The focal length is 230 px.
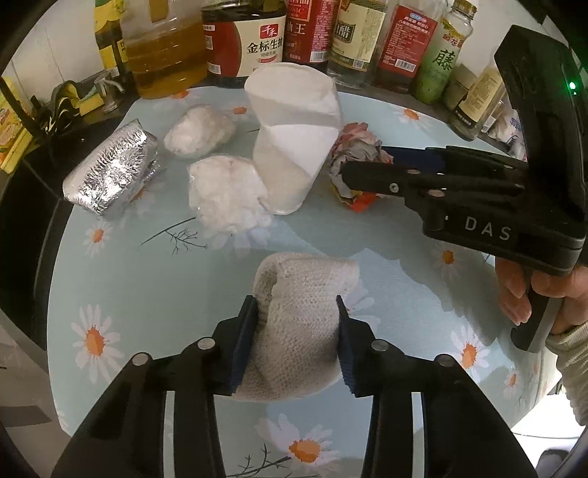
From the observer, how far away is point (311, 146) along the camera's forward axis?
0.115m

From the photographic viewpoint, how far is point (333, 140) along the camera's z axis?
0.385 feet

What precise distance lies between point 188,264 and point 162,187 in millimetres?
77

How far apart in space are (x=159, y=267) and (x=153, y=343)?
54 millimetres

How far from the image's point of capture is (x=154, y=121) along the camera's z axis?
0.644 ft

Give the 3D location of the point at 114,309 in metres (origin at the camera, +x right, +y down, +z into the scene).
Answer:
(-0.135, 0.048, 0.125)

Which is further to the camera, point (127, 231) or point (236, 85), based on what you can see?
point (236, 85)

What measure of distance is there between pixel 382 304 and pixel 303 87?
147 millimetres

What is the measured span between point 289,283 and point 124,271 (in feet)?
0.441

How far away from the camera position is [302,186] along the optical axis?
135 millimetres

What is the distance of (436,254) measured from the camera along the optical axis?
0.166 metres

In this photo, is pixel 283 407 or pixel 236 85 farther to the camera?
pixel 236 85

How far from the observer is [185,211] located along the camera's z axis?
15.9cm

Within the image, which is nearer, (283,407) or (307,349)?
(307,349)

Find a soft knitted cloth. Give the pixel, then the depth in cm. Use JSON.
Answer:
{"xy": [300, 324], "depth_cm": 9.0}

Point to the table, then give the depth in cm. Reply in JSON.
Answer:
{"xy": [154, 287], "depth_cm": 13.6}

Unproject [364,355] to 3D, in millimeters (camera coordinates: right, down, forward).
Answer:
(25, 40, 73)

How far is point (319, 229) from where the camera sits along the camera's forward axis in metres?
0.163

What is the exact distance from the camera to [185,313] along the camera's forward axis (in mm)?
133
